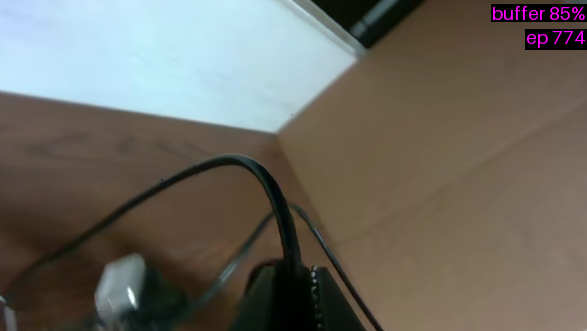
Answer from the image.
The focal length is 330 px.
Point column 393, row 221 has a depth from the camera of 89 cm.
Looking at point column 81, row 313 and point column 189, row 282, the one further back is point column 189, row 282.
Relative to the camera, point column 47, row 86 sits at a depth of 53 cm.
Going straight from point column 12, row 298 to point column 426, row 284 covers 83 cm.
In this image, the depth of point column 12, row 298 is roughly 38 cm.
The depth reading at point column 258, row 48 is 70 cm.
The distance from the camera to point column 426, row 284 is 84 cm.
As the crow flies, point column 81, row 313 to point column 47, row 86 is 36 cm.
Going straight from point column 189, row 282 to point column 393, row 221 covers 56 cm.
